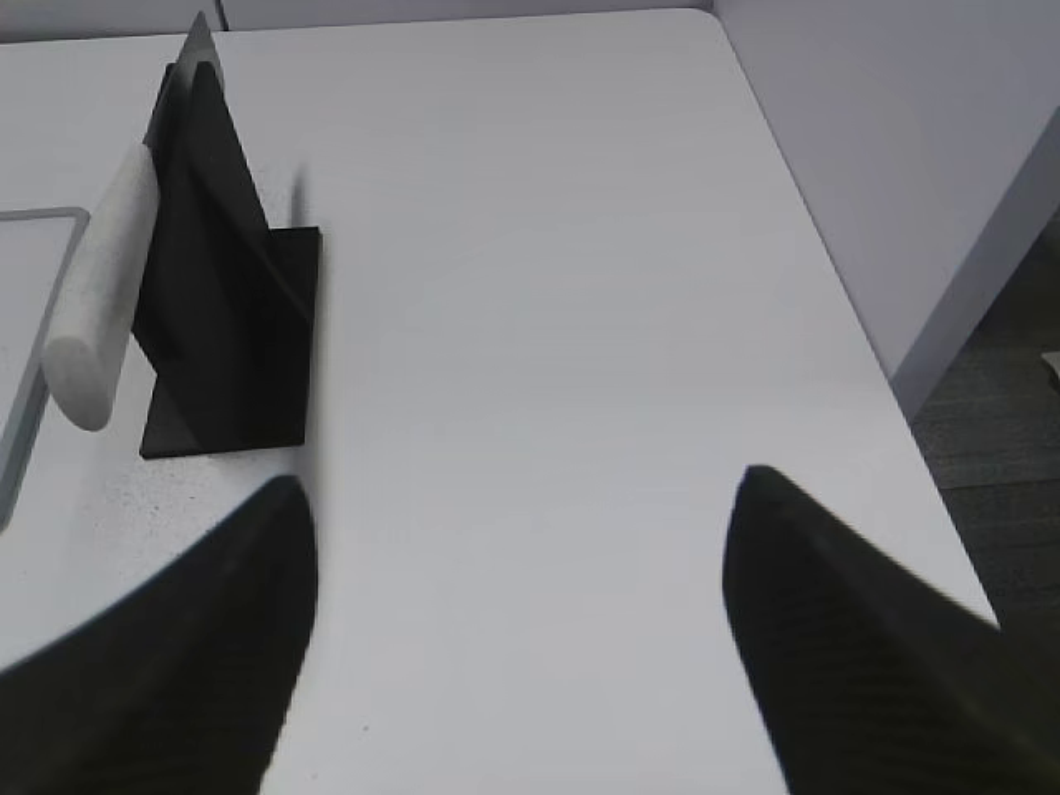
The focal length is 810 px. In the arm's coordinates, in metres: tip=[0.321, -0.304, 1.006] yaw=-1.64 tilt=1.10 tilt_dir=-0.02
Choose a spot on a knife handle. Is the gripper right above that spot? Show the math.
Knife handle: at (86, 340)
Where the gripper would land: below the picture
Error right in the picture ~ -0.143 m
Error up in the picture ~ 0.114 m
Picture right, in the arm's axes = (cos(yaw), sin(yaw)) = (cos(-1.64), sin(-1.64)) = (-0.069, -0.998)
Picture up, in the arm's axes = (-sin(yaw), cos(yaw)) = (0.998, -0.069)
Move = error right * picture right + error up * picture up = -0.143 * (-0.069, -0.998) + 0.114 * (0.998, -0.069) = (0.124, 0.135) m
Target = tip + move = (0.321, -0.304) + (0.124, 0.135) = (0.445, -0.169) m
Distance to move = sqrt(0.124**2 + 0.135**2) = 0.183 m
Lined up (within 0.02 m)? 0.183 >= 0.02, so no
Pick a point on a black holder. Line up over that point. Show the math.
Black holder: at (226, 310)
Where the gripper would land: below the picture
Error right in the picture ~ -0.154 m
Error up in the picture ~ 0.212 m
Picture right, in the arm's axes = (cos(yaw), sin(yaw)) = (cos(-1.64), sin(-1.64)) = (-0.069, -0.998)
Picture up, in the arm's axes = (-sin(yaw), cos(yaw)) = (0.998, -0.069)
Move = error right * picture right + error up * picture up = -0.154 * (-0.069, -0.998) + 0.212 * (0.998, -0.069) = (0.222, 0.139) m
Target = tip + move = (0.321, -0.304) + (0.222, 0.139) = (0.543, -0.165) m
Distance to move = sqrt(0.222**2 + 0.139**2) = 0.262 m
Lined up to begin with (within 0.02 m)? 0.262 >= 0.02, so no
